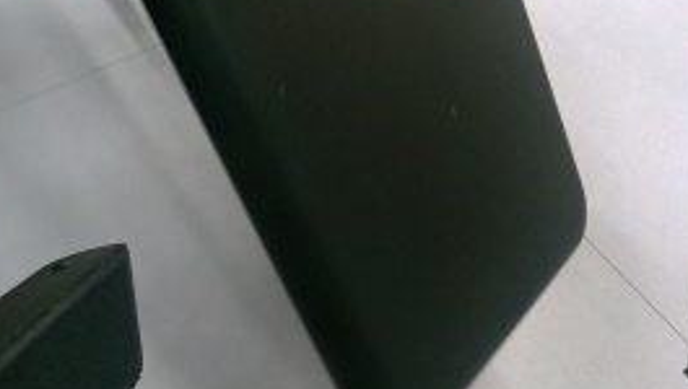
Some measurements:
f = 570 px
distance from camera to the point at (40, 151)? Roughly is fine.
Estimated at 24 cm.
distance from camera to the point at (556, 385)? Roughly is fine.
Estimated at 17 cm.
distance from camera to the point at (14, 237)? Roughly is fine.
Estimated at 21 cm.
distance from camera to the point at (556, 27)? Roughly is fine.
Estimated at 26 cm.
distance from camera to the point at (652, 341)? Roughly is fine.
Estimated at 18 cm.
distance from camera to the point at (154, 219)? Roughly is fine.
Estimated at 22 cm.
